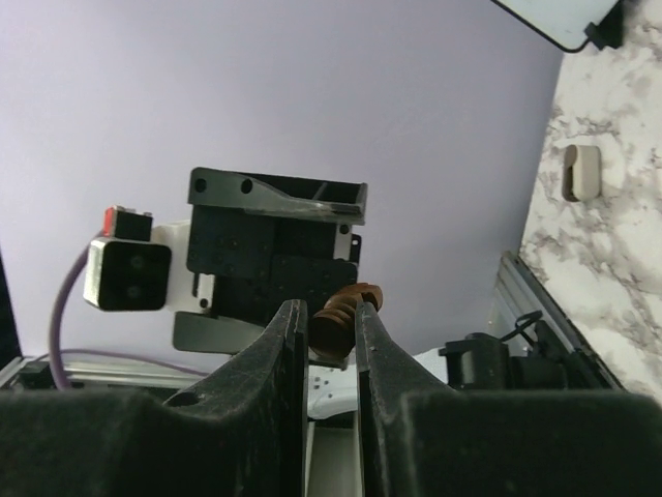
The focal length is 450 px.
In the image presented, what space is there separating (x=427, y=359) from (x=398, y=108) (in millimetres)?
385

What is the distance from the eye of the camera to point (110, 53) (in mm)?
690

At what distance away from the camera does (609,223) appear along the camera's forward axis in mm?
470

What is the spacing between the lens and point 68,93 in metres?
0.718

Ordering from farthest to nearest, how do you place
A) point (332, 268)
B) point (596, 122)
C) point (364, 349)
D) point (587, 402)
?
point (596, 122) → point (332, 268) → point (364, 349) → point (587, 402)

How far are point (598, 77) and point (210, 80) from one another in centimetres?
53.4

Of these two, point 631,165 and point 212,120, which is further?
point 212,120

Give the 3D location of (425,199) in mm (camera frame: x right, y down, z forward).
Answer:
(160, -83, 750)

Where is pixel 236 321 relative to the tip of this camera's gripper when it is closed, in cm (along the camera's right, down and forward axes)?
(-5.2, 1.9, 9.3)

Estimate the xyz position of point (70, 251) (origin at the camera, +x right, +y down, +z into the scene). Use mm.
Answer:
(-472, 5, 832)

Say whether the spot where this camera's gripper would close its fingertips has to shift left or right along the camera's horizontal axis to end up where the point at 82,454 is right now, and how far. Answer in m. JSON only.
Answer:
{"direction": "left", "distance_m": 0.019}

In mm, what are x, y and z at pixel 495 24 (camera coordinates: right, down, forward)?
(239, -324, 637)

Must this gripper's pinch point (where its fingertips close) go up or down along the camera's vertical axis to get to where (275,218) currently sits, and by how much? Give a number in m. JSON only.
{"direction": "up", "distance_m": 0.037}

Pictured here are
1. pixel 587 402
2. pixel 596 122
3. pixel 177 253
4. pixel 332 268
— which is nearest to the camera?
pixel 587 402

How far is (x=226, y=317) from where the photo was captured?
0.248 meters

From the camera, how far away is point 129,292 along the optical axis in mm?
269

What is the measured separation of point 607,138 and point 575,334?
23.2cm

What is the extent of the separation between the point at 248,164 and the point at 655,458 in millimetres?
749

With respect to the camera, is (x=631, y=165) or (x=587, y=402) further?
(x=631, y=165)

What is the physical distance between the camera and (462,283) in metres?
0.809

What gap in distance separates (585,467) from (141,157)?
0.812m

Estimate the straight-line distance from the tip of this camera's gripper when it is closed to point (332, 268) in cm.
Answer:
11.2

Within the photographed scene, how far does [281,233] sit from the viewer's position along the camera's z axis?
0.270 metres

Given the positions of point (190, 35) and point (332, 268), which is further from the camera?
point (190, 35)

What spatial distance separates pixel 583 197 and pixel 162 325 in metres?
0.745

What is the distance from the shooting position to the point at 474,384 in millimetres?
498

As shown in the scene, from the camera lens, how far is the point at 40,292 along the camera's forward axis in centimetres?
87.3
